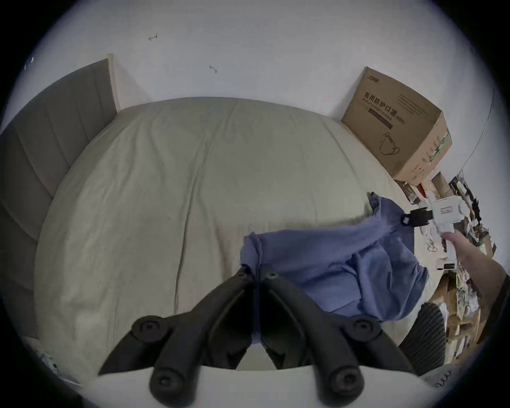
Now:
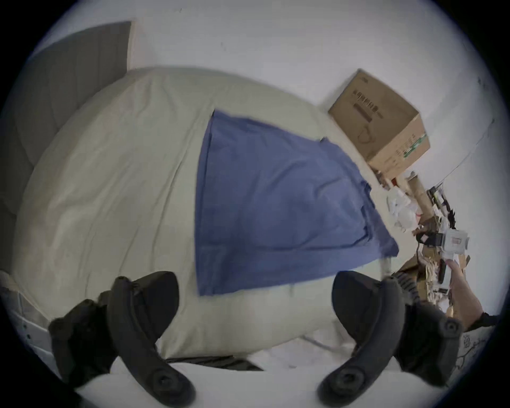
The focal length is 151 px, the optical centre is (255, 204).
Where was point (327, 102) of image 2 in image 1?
[339, 109]
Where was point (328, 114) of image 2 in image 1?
[343, 124]
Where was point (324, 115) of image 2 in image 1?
[339, 127]
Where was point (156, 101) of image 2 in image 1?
[142, 160]
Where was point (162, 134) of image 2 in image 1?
[150, 219]
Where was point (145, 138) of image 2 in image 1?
[132, 226]
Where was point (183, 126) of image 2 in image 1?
[173, 200]
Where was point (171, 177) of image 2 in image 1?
[170, 286]
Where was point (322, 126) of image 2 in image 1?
[341, 145]
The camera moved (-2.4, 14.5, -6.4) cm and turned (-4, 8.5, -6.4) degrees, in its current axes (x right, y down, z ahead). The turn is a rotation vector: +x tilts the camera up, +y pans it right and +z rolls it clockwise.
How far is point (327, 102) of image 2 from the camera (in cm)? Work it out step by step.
Same point in image 1: (339, 109)
Lens distortion: too large to triangulate
Depth by eye ≈ 94.0 cm
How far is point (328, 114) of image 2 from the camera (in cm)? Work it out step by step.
Same point in image 1: (343, 124)
Lens distortion: too large to triangulate
Depth by eye ≈ 98.0 cm
